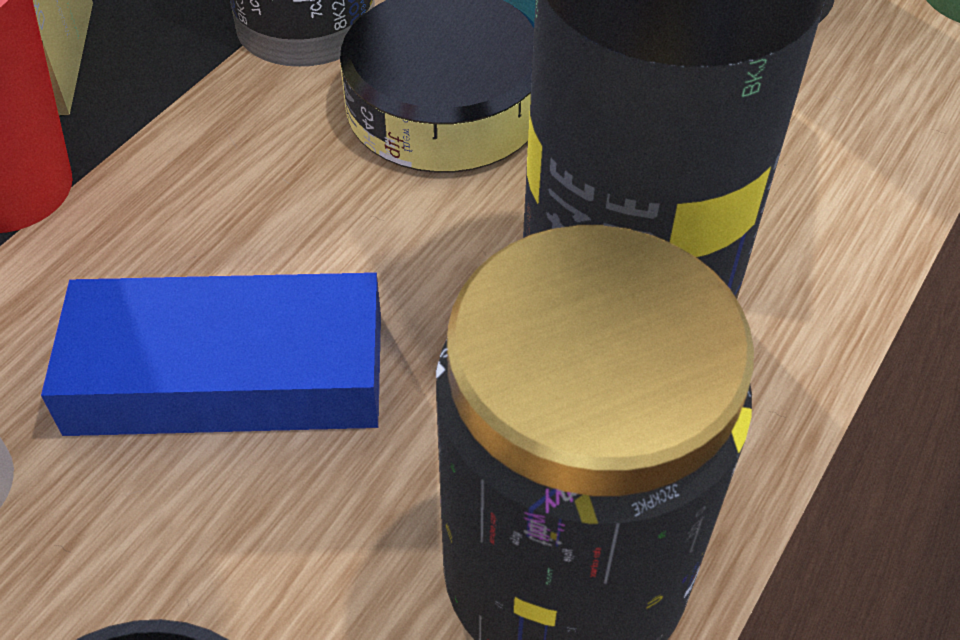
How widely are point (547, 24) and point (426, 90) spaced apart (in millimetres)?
153

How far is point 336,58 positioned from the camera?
510 millimetres

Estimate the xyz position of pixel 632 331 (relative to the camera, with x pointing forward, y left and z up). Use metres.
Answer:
(0.261, -0.035, -0.003)

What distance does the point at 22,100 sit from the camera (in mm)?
404

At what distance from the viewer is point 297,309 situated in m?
0.39

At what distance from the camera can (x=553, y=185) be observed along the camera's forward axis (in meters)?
0.33

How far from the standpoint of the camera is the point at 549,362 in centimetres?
25.6

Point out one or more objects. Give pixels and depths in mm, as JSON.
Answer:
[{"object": "block", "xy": [216, 354], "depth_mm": 379}]

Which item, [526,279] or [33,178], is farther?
[33,178]

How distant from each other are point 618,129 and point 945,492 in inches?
47.49

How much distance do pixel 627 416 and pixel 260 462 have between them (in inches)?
6.83

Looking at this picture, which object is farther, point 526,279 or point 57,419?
point 57,419

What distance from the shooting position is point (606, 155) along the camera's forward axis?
0.31 metres

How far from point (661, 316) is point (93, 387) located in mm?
200

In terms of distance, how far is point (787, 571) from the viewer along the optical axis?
1.29m

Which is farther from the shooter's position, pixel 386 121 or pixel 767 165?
pixel 386 121

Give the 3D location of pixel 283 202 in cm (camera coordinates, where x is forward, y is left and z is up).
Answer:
(45.6, 7.9, 4.7)

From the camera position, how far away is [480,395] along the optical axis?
0.25 meters
